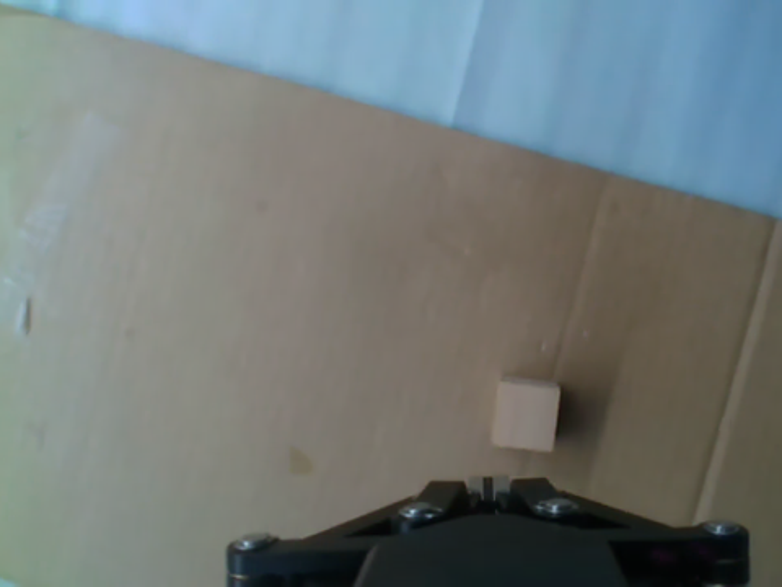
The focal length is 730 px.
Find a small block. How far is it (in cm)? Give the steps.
Location: (527, 398)
Endpoints: (522, 449), (529, 381)
Apparent size = √((529 − 522)² + (449 − 381)²) = 68 px
Actual size ≈ 3.2 cm
Depth = focal length × actual size / apparent size = 730 × 3.2 / 68 = 34.4 cm
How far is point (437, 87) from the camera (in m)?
0.381
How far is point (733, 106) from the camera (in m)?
0.375
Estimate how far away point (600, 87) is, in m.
0.377
